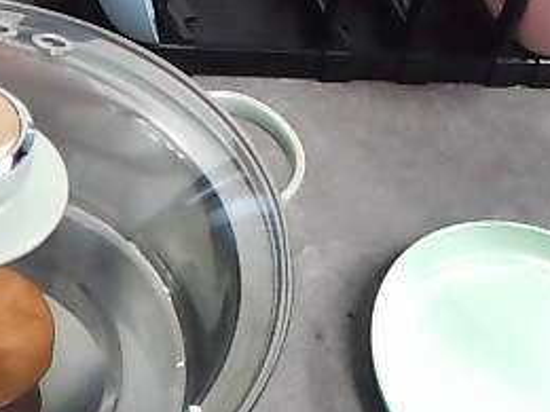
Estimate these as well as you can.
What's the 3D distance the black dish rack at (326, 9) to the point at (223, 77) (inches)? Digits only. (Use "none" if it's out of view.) 3.4
